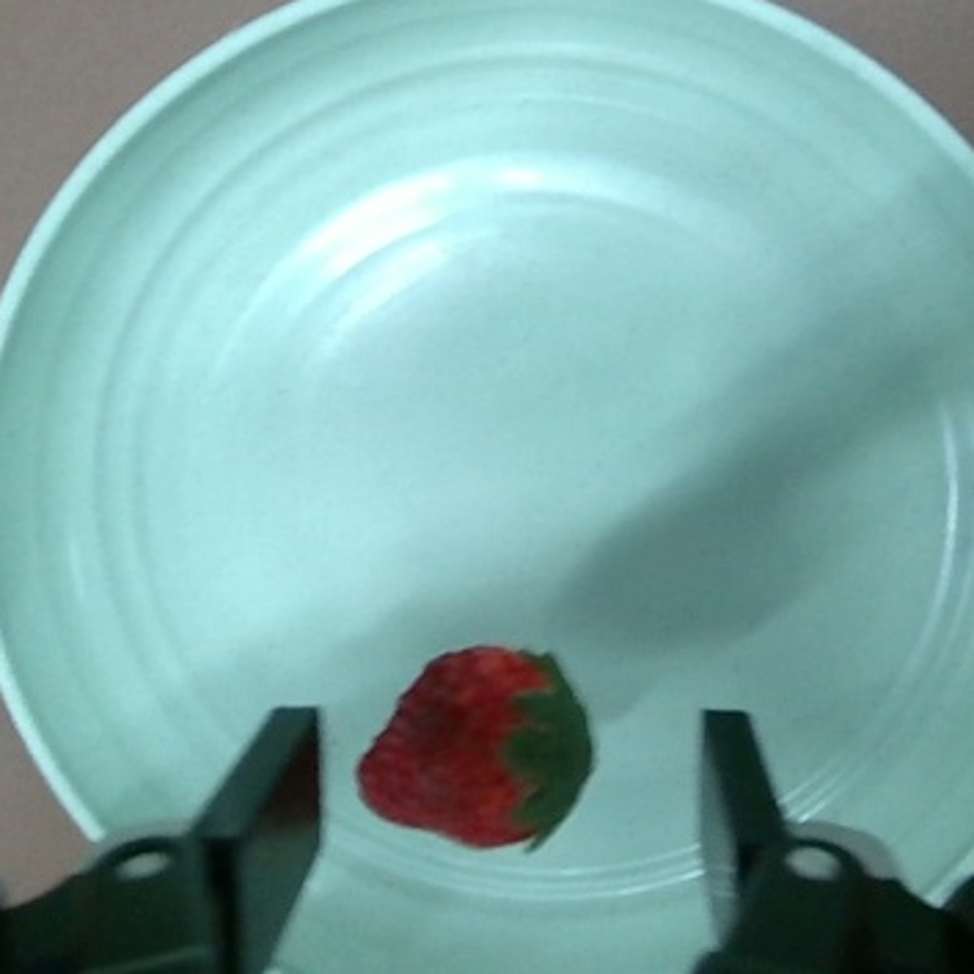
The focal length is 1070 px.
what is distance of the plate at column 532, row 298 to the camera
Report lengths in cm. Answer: Along the camera's viewing axis, the plate at column 532, row 298 is 19.7 cm out.
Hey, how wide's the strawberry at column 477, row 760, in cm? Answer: The strawberry at column 477, row 760 has a width of 3.1 cm.
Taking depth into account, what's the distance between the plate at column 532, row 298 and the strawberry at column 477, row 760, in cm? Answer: The segment joining the plate at column 532, row 298 and the strawberry at column 477, row 760 has a length of 8.2 cm.
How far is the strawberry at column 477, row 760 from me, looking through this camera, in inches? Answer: The strawberry at column 477, row 760 has a depth from the camera of 6.1 in.
